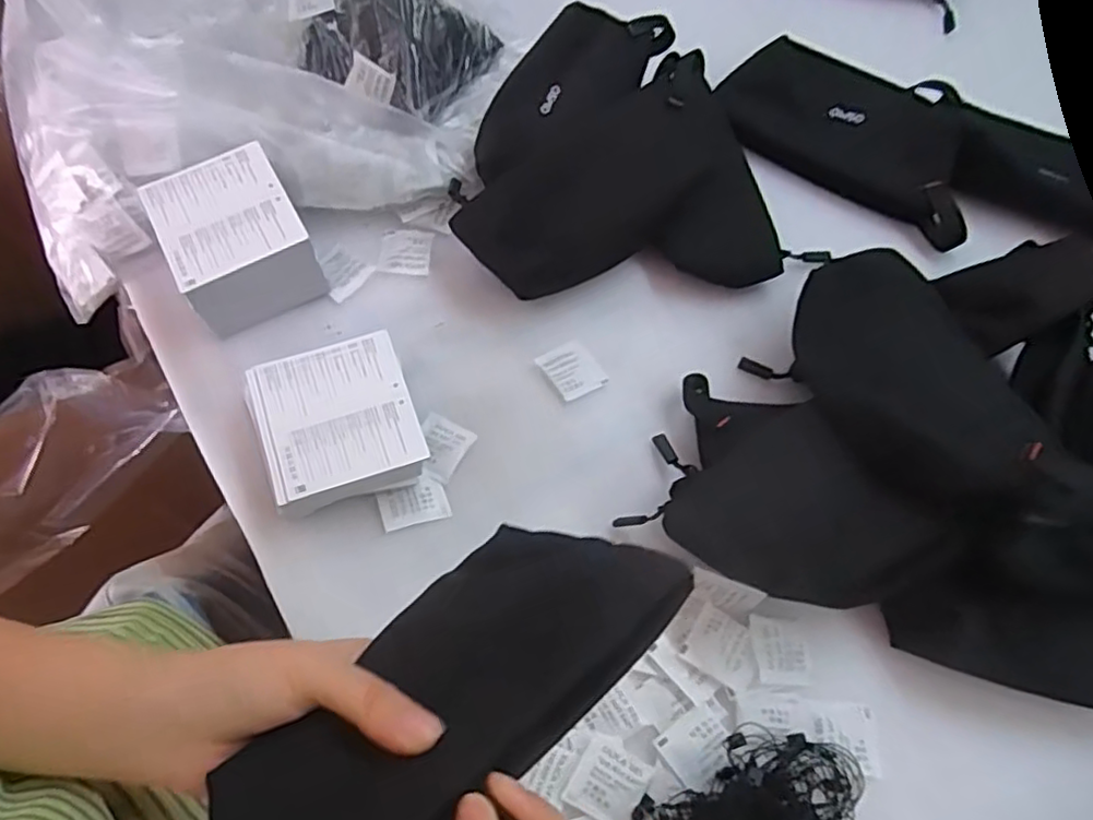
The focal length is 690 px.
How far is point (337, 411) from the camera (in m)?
0.428
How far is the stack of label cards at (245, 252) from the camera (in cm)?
49.0
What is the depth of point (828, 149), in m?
0.526
